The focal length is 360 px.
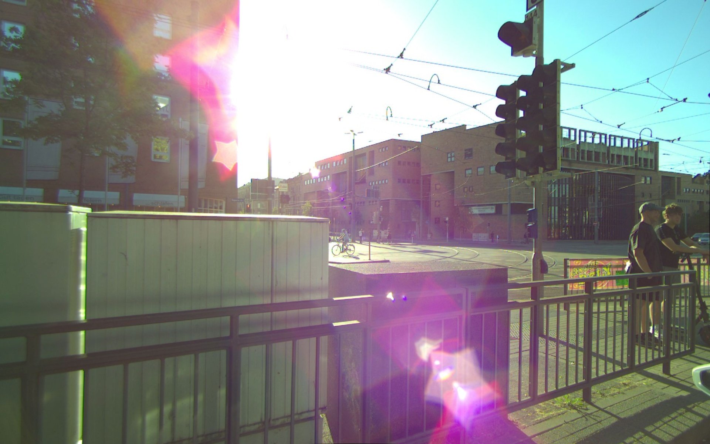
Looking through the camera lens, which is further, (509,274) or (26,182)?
(26,182)

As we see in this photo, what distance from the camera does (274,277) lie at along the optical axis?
1121cm

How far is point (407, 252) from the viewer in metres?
23.4

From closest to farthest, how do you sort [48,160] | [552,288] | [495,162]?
[495,162] < [552,288] < [48,160]

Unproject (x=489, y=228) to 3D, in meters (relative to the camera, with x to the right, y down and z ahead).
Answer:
(23.50, 0.60, 65.01)

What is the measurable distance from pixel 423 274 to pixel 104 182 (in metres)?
22.1

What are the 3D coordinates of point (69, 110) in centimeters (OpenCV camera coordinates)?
(-908, -345, 1148)

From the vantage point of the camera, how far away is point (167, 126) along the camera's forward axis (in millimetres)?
13170

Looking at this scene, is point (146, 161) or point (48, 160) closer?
point (48, 160)

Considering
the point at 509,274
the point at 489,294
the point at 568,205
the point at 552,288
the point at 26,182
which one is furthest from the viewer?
the point at 568,205

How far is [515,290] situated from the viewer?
362 inches

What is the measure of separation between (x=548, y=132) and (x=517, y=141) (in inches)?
23.5

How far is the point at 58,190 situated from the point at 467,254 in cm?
2522

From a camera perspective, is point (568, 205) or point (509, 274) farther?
point (568, 205)

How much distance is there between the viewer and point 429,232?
242 ft

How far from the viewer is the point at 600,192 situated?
6581 cm

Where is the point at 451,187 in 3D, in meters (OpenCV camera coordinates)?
(19.01, -7.18, 73.59)

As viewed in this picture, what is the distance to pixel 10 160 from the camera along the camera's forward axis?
70.3 feet

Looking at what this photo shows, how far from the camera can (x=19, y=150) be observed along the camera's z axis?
71.0 ft

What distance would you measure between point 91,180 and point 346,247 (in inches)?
666

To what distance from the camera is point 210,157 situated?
26783 mm

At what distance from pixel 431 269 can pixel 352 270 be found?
3.02 m

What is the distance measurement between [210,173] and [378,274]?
1927cm
